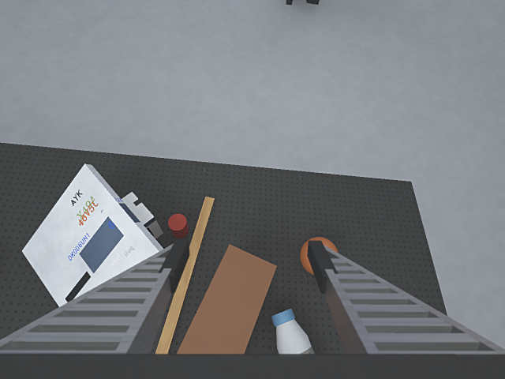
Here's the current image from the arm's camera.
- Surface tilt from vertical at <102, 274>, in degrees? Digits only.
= 56
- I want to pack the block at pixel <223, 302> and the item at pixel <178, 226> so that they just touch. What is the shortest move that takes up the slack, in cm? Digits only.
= 7.7
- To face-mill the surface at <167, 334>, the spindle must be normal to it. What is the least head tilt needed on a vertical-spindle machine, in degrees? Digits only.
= 1
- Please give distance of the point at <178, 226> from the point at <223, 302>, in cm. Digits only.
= 14.4
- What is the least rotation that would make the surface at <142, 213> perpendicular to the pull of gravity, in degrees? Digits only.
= 0
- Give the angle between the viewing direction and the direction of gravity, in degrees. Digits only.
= 28
